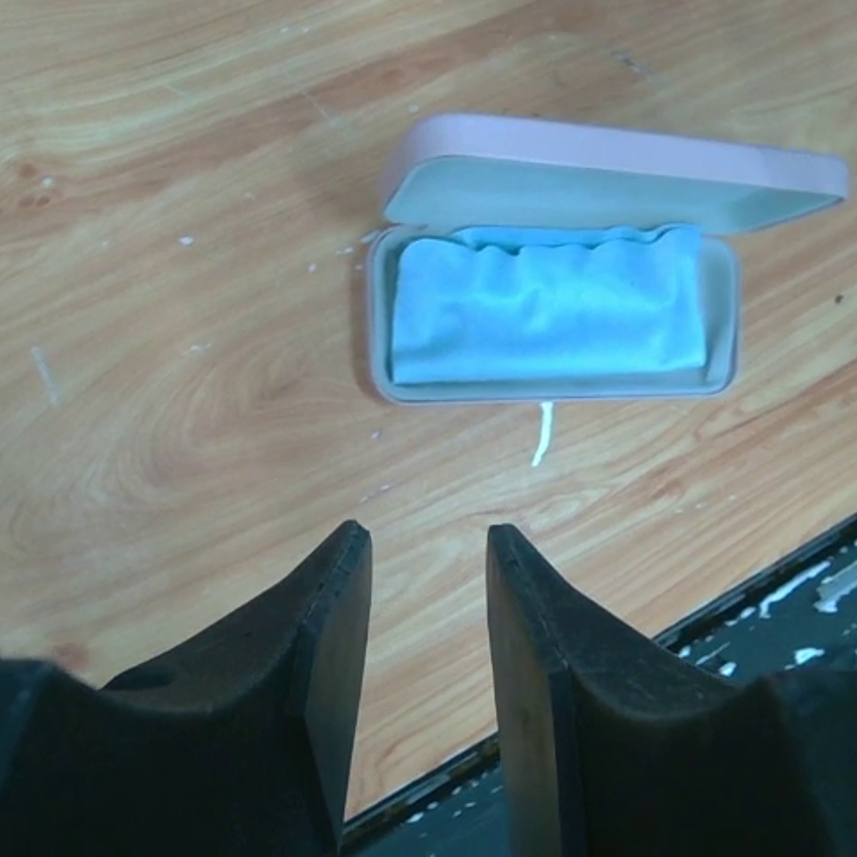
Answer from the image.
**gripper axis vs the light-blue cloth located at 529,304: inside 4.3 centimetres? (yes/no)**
no

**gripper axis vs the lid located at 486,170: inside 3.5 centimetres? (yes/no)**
yes

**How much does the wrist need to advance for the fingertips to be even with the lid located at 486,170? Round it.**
13 centimetres

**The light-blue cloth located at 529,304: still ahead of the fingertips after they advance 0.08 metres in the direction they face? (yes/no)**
yes

